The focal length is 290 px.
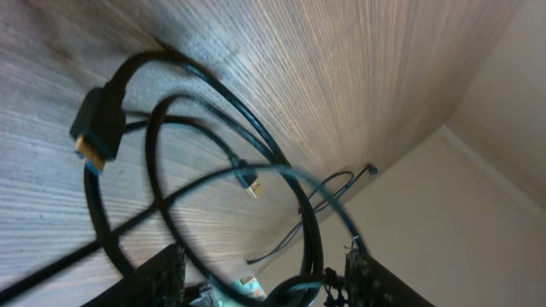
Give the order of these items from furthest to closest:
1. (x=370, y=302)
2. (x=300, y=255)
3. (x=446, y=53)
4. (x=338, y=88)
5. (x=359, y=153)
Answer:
(x=300, y=255) > (x=359, y=153) > (x=446, y=53) > (x=338, y=88) > (x=370, y=302)

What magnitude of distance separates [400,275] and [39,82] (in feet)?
3.019

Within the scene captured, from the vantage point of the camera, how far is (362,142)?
0.503 metres

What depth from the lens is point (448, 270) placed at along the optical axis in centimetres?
79.5

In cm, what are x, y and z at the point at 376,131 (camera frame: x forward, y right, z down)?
(50.4, 17.7, -3.8)

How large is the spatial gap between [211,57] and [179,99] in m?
0.033

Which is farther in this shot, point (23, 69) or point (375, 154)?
point (375, 154)

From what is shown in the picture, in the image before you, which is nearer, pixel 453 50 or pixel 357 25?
pixel 357 25

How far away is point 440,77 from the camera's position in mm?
488

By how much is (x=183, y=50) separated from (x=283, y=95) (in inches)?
4.20

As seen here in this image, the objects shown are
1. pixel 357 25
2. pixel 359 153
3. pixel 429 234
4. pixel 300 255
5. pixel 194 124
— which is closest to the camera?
pixel 194 124

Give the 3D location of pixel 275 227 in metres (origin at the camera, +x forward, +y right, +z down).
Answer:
(0.597, 0.004, 0.150)

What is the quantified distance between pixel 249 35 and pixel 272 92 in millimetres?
65

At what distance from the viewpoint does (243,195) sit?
364mm

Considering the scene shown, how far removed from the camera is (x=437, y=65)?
1.409 feet

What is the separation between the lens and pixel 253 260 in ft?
2.433

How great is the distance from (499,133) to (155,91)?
2.805 feet

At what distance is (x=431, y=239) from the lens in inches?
32.57

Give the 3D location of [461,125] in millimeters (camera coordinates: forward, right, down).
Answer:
(863, 555, -84)

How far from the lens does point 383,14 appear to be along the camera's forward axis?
245 mm

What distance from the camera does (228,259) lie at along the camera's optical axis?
575 millimetres

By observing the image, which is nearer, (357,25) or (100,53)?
(100,53)

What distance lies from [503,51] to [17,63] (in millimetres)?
698
